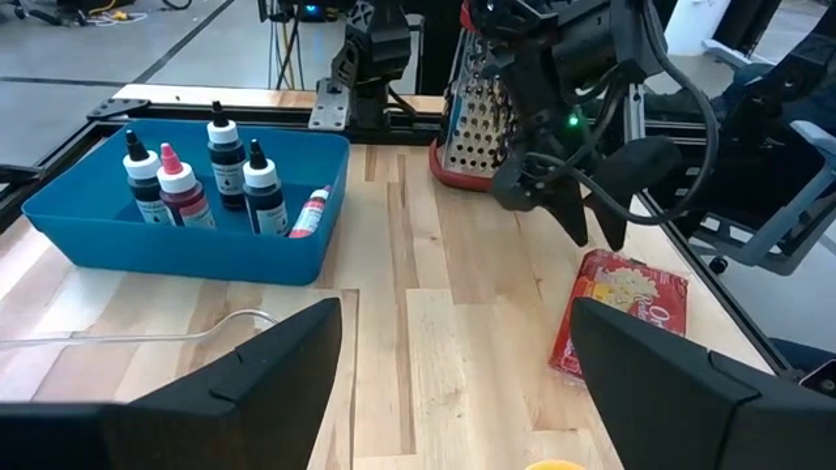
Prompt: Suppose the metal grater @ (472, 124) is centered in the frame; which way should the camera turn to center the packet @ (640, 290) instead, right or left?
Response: Right

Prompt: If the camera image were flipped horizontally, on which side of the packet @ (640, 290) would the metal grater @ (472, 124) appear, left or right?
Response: Right

